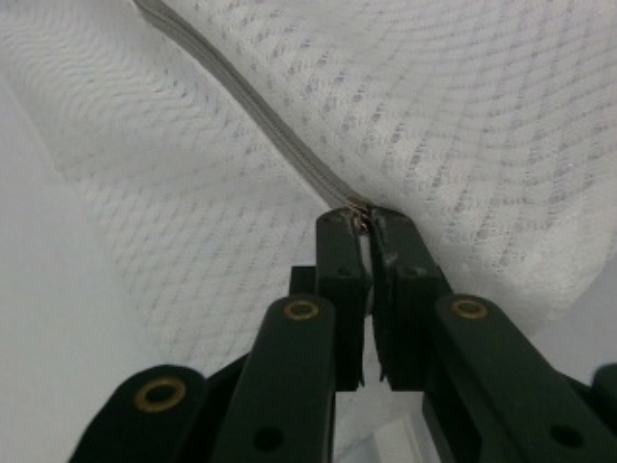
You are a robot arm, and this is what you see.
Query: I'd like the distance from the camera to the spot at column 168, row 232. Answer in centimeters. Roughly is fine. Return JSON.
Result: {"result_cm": 15}
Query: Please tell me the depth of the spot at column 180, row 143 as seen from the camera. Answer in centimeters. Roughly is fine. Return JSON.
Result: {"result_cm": 15}
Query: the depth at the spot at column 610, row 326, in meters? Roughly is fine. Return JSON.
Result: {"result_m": 0.10}
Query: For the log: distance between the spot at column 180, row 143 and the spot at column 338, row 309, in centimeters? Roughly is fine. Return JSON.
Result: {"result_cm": 10}
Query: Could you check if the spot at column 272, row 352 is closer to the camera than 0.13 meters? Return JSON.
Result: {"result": true}
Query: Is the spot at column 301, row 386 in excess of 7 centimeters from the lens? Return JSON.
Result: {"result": false}
